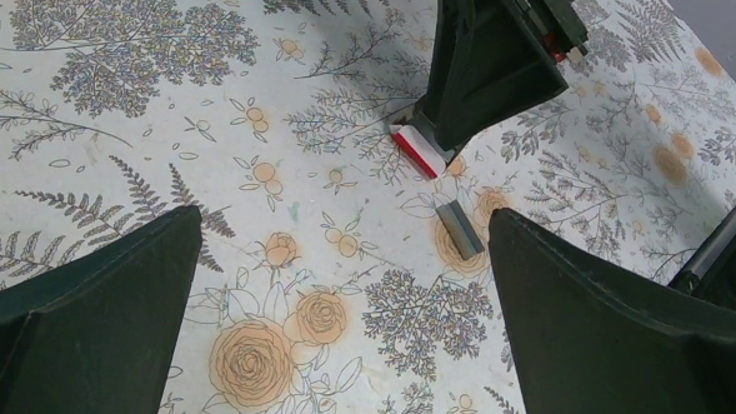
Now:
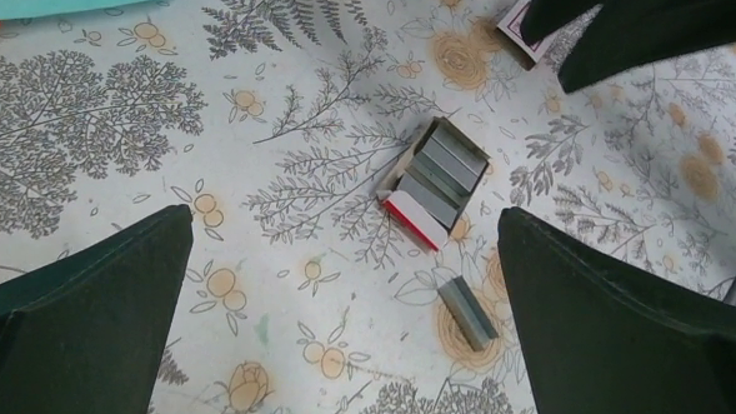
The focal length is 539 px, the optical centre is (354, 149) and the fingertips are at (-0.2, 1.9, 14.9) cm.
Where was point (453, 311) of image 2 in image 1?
[448, 227]
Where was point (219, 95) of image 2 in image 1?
[269, 40]
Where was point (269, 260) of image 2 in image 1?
[301, 163]
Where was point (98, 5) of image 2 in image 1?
out of view
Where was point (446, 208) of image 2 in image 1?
[446, 149]
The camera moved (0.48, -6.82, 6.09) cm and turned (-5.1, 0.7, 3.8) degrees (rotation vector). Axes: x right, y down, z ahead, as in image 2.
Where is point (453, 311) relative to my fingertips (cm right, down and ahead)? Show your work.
In image 1: (448, 227)
Lens distortion: small
Corrected for the turn = (448, 227) rotated by (5.1, -0.7, -3.8) degrees = (444, 172)
Parallax in y = 172 - 311 = -139 px
Pixels from centre = 172 - 149 = 23 px
Depth = (focal length * move down - pixels from centre * move ahead) / parallax = (539 * (-6.82) - 23 * 6.09) / (-139) = (-3675.98 - 140.07) / (-139) = -3816.05 / (-139) = 27.5 cm
Right of the camera = (x - centre x) * depth / focal length = (453 - 354) * 27.5 / 539 = 5.1 cm
Down from the camera = (y - centre y) * depth / focal length = (311 - 149) * 27.5 / 539 = 8.3 cm
Offset = (right, down, depth) - fingertips = (5.1, 8.3, 27.5) - (-0.2, 1.9, 14.9) = (5.3, 6.4, 12.6) cm
Would closing now pinch that exact spot? no
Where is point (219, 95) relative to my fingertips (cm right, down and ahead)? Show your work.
In image 1: (269, 40)
Lens distortion: small
Corrected for the turn = (269, 40) rotated by (5.1, -0.7, -3.8) degrees = (251, -5)
Parallax in y = -5 - 95 = -100 px
Pixels from centre = -5 - 149 = -154 px
Depth = (focal length * move down - pixels from centre * move ahead) / parallax = (539 * (-6.82) - (-154) * 6.09) / (-100) = (-3675.98 - (-937.86)) / (-100) = -2738.12 / (-100) = 27.4 cm
Right of the camera = (x - centre x) * depth / focal length = (219 - 354) * 27.4 / 539 = -6.9 cm
Down from the camera = (y - centre y) * depth / focal length = (95 - 149) * 27.4 / 539 = -2.7 cm
Offset = (right, down, depth) - fingertips = (-6.9, -2.7, 27.4) - (-0.2, 1.9, 14.9) = (-6.7, -4.6, 12.5) cm
Would closing now pinch that exact spot? no
